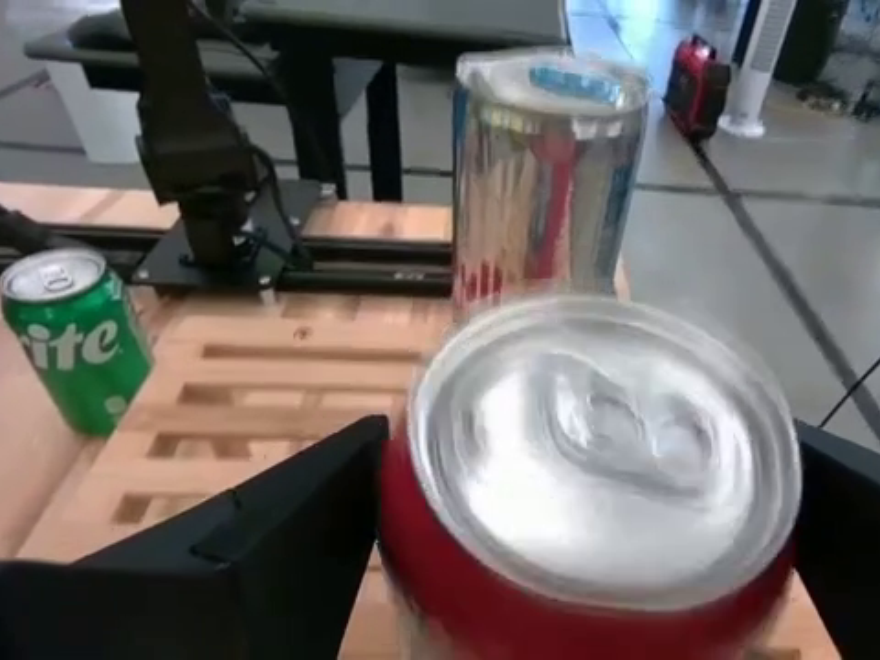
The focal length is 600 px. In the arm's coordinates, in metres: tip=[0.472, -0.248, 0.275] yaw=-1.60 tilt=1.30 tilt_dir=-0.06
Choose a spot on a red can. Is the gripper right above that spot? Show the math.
Red can: pixel (591, 466)
Spot straight below the gripper: (581, 437)
Error right in the picture ≈ -0.004 m
Error up in the picture ≈ -0.024 m
Picture right, in the arm's axes = (cos(yaw), sin(yaw)) = (cos(-1.60), sin(-1.60)) = (-0.029, -1.000)
Picture up, in the arm's axes = (-sin(yaw), cos(yaw)) = (1.000, -0.029)
Move = error right * picture right + error up * picture up = -0.004 * (-0.029, -1.000) + (-0.024) * (1.000, -0.029) = (-0.024, 0.005) m
New position = tip + move = (0.472, -0.248) + (-0.024, 0.005) = (0.448, -0.243) m
Distance to move = sqrt((-0.024)^2 + 0.005^2) = 0.025 m
Lined up (within 0.02 m)? 0.025 >= 0.02, so no
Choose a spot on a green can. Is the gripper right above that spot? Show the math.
Green can: pixel (70, 314)
Spot straight below the gripper: (581, 437)
Error right in the picture ≈ -0.268 m
Error up in the picture ≈ 0.217 m
Picture right, in the arm's axes = (cos(yaw), sin(yaw)) = (cos(-1.60), sin(-1.60)) = (-0.029, -1.000)
Picture up, in the arm's axes = (-sin(yaw), cos(yaw)) = (1.000, -0.029)
Move = error right * picture right + error up * picture up = -0.268 * (-0.029, -1.000) + 0.217 * (1.000, -0.029) = (0.225, 0.262) m
New position = tip + move = (0.472, -0.248) + (0.225, 0.262) = (0.697, 0.014) m
Distance to move = sqrt(0.225^2 + 0.262^2) = 0.345 m
Lined up (within 0.02 m)? 0.345 >= 0.02, so no
